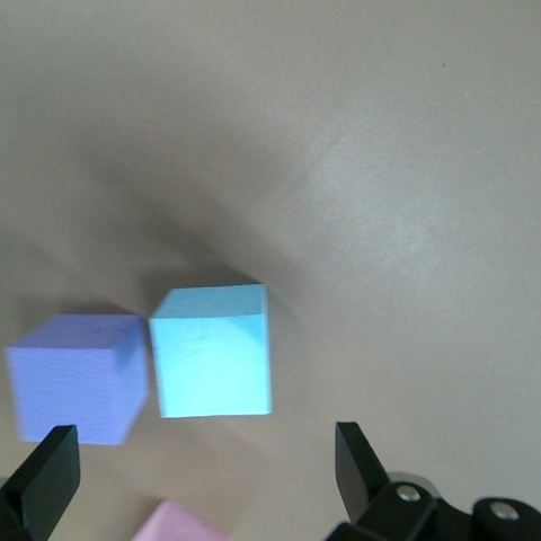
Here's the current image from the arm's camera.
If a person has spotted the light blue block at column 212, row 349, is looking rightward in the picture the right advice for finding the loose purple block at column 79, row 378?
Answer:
no
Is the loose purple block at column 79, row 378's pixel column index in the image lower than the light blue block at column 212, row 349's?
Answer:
yes
